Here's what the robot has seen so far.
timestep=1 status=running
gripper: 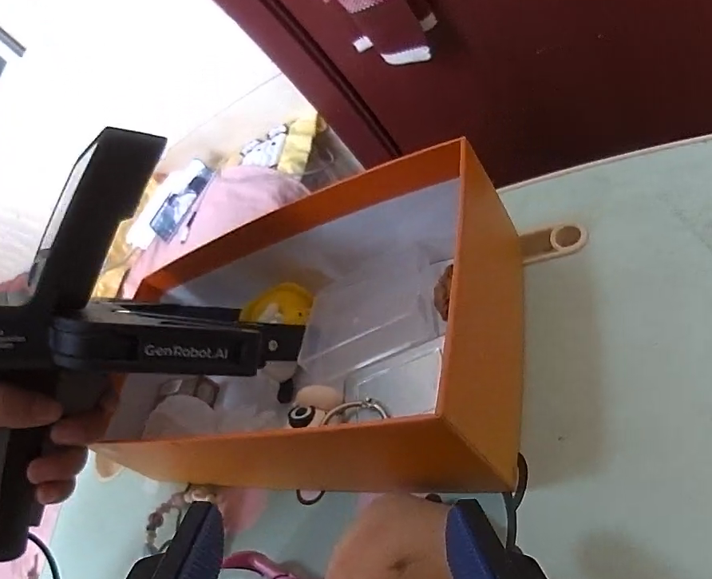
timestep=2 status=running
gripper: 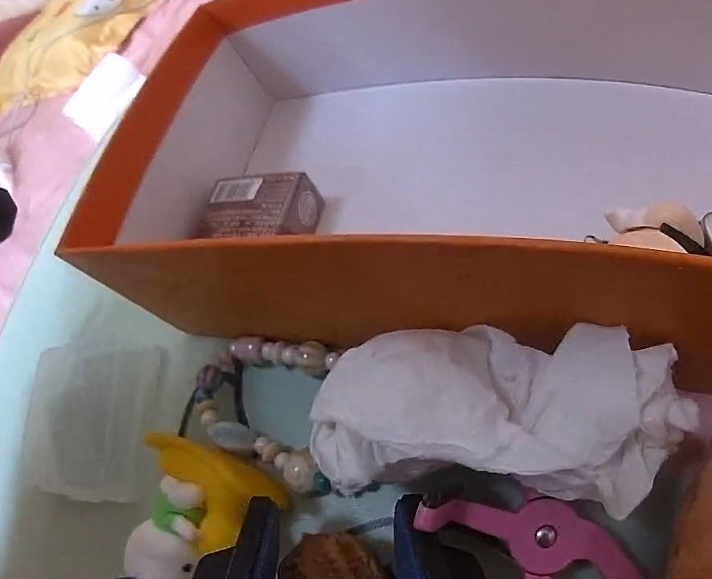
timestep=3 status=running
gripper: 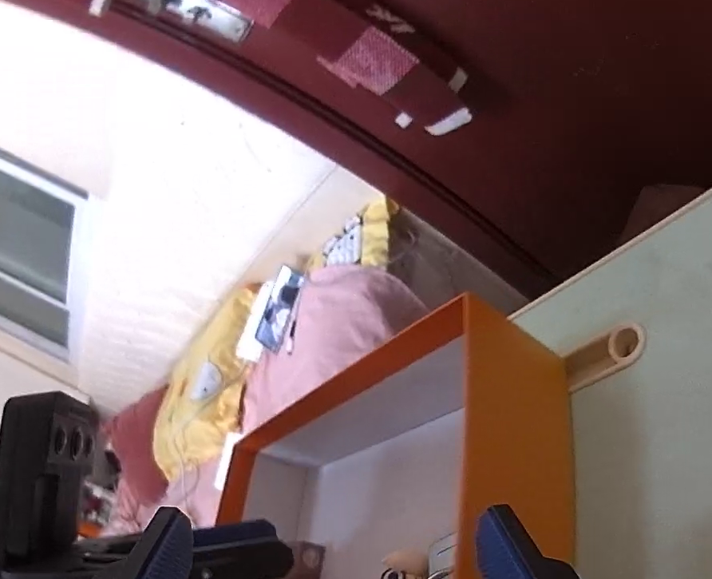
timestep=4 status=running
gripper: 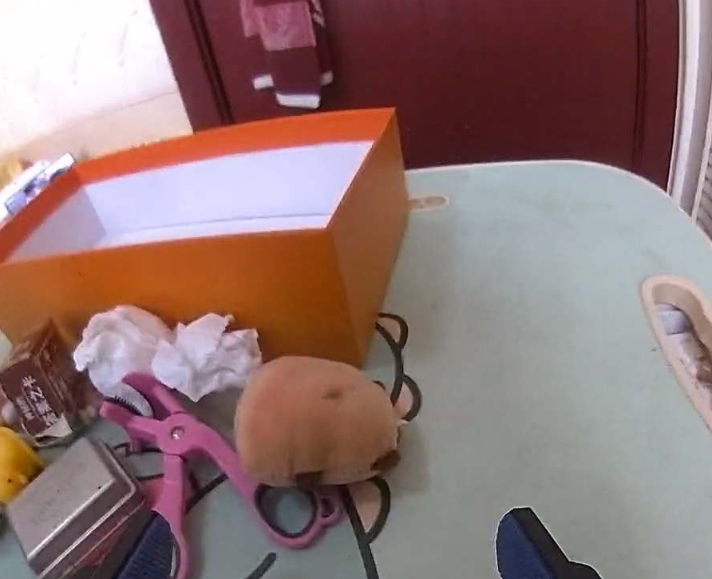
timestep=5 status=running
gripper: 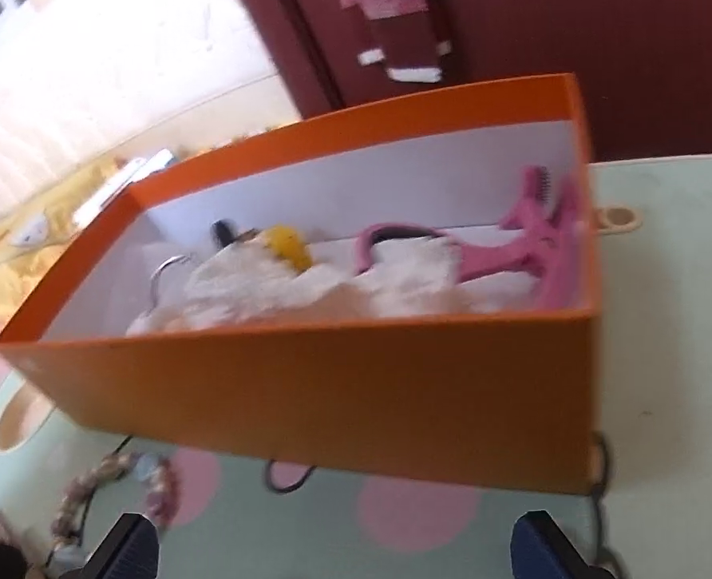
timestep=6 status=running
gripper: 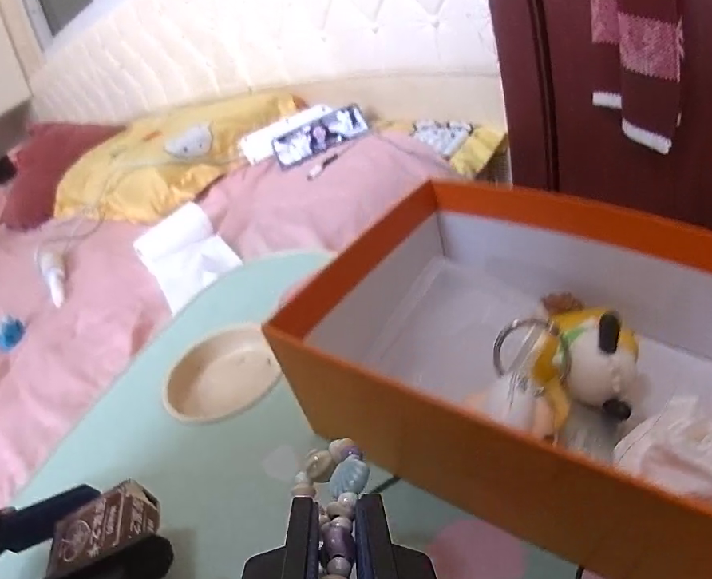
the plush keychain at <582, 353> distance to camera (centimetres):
16.3
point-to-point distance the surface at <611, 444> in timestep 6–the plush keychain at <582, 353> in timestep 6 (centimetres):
3.4
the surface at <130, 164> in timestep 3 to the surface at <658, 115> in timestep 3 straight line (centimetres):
88.8
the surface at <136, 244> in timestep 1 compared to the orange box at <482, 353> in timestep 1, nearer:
orange box at <482, 353> in timestep 1
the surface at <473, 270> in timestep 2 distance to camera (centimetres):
8.9
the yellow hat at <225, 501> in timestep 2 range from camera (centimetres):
11.8
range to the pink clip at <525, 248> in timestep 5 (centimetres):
16.5
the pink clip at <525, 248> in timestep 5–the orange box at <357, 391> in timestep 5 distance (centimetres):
9.0
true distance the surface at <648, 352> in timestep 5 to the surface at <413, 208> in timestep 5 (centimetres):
11.5
